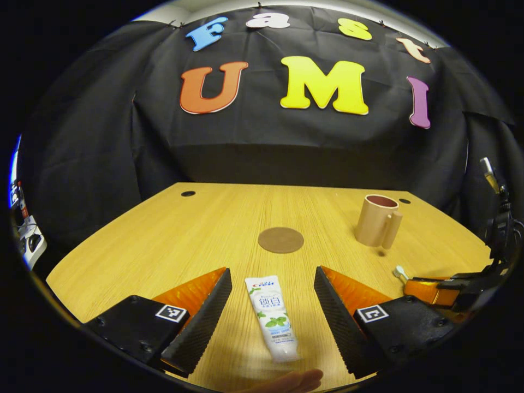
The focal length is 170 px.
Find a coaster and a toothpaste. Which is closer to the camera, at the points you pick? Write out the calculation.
Coaster: pixel (280, 240), depth ≈ 33.5 cm
Toothpaste: pixel (272, 319), depth ≈ 15.3 cm
Compare the depths: 15.3 < 33.5
Closer: toothpaste
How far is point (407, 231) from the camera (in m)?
0.366
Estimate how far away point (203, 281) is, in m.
0.109
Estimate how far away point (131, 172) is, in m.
0.558
